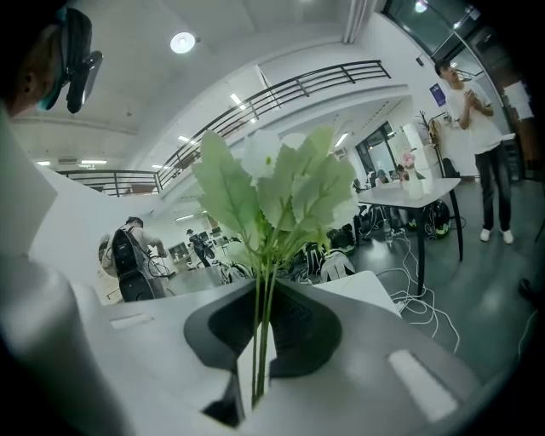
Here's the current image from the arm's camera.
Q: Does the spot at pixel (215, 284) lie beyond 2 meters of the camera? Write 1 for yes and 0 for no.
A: 1
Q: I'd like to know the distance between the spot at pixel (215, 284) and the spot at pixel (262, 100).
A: 4.29 meters
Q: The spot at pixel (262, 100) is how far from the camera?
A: 2.48 meters
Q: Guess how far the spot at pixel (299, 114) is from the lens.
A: 2.18 meters
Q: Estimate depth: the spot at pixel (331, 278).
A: 1.05 meters
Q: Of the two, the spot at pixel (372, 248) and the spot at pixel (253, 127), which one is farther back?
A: the spot at pixel (253, 127)
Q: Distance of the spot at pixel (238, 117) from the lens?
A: 2.75 meters
